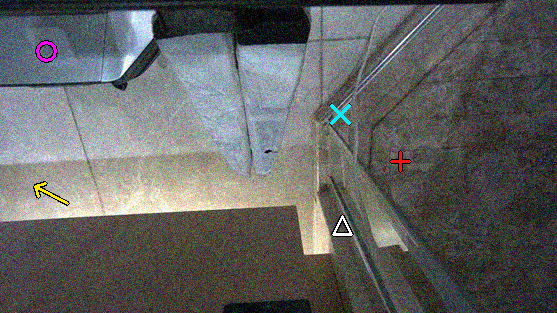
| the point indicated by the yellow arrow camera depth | 71.3 cm |
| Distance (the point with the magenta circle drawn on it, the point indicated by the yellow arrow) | 51.9 cm |
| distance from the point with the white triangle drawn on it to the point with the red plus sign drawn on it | 24.4 cm |
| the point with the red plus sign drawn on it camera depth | 67.6 cm |
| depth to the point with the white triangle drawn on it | 54.6 cm |
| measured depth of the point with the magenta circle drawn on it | 37.6 cm |
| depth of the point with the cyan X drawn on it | 61.4 cm |
